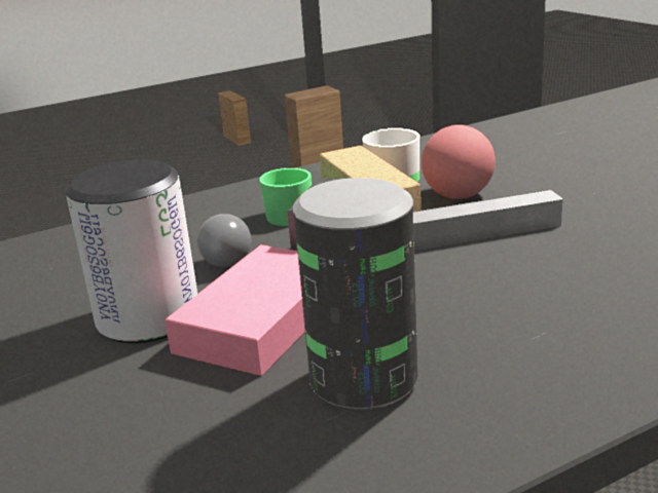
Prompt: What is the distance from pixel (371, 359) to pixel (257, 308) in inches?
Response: 4.3

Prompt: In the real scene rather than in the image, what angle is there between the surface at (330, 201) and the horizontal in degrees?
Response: 0

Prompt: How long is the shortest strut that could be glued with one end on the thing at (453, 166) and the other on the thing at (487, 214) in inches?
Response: 1.6

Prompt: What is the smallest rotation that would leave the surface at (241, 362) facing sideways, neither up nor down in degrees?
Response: 0

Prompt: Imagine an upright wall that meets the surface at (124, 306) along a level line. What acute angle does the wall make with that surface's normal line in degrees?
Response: 90

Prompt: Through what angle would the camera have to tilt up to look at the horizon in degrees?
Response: 25

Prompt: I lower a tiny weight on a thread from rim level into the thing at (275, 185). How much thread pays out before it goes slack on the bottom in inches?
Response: 1.4

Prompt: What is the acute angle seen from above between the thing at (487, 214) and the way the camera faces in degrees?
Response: 79

